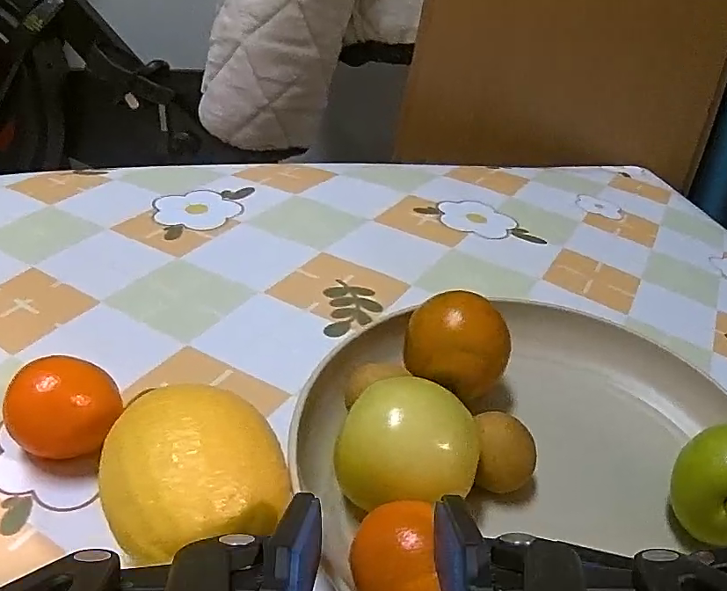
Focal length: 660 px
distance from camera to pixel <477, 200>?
0.468 m
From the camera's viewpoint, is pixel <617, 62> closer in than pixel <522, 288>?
no
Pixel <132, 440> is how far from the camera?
0.173 m
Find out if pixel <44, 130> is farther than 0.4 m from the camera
yes
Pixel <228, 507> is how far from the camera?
0.164 m
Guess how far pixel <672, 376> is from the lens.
0.277 m
